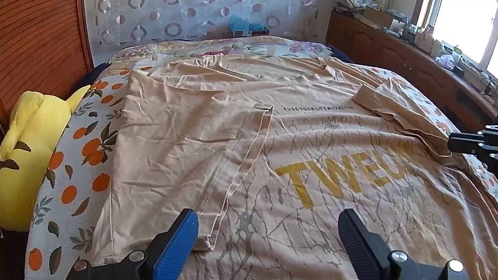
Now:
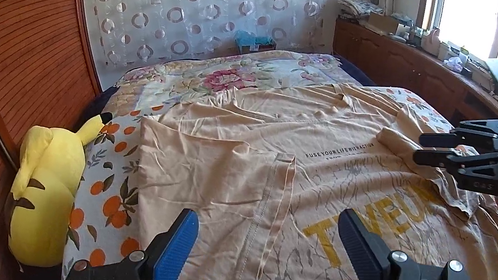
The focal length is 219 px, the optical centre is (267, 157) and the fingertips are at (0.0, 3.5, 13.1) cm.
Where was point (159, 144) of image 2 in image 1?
[143, 93]
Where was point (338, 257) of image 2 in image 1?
[310, 199]
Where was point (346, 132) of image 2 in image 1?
[326, 95]
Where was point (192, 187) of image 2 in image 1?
[169, 128]
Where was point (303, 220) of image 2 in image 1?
[276, 161]
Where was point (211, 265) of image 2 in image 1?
[176, 193]
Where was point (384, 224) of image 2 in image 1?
[362, 175]
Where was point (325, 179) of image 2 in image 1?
[301, 129]
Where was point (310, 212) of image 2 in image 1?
[284, 155]
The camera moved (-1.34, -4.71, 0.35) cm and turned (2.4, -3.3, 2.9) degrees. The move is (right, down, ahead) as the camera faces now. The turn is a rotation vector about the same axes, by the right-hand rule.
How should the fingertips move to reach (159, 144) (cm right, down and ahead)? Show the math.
Match in image 1: (143, 93)
Lens distortion: too large to triangulate
Depth by eye ~ 25.0 cm
Right of the camera ~ -13.6 cm
Down from the camera ~ -1.7 cm
From the fingertips = (right, down, depth) - fingertips = (-13.6, -1.7, 25.0) - (0.0, 3.5, 13.1) = (-13.6, -5.2, 11.9) cm
Would the fingertips close on that exact spot? no
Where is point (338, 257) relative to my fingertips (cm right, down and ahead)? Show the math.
Match in image 1: (310, 199)
Lens distortion: too large to triangulate
Depth by eye ~ 16.6 cm
Right of the camera ~ 6.0 cm
Down from the camera ~ 8.6 cm
From the fingertips = (right, down, depth) - fingertips = (6.0, 8.6, 16.6) - (0.0, 3.5, 13.1) = (6.0, 5.1, 3.5) cm
Would the fingertips close on that exact spot? no
